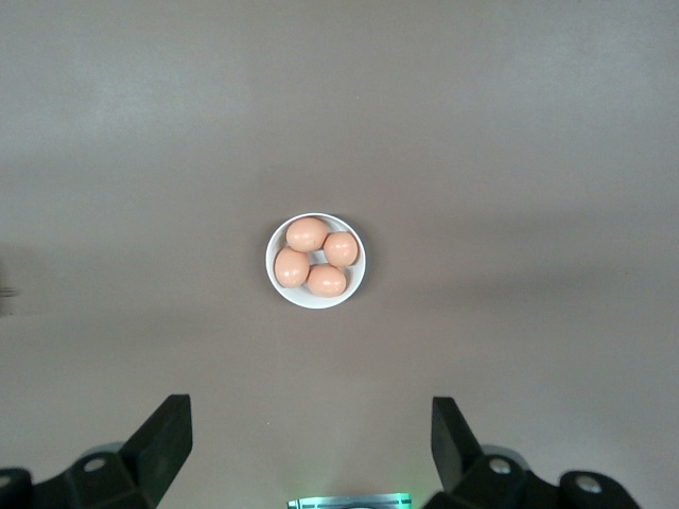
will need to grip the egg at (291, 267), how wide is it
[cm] About 4.0 cm.
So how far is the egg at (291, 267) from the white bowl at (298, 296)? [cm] About 4.2 cm.
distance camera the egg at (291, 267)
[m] About 0.487 m.
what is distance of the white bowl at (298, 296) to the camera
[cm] About 50.8 cm.
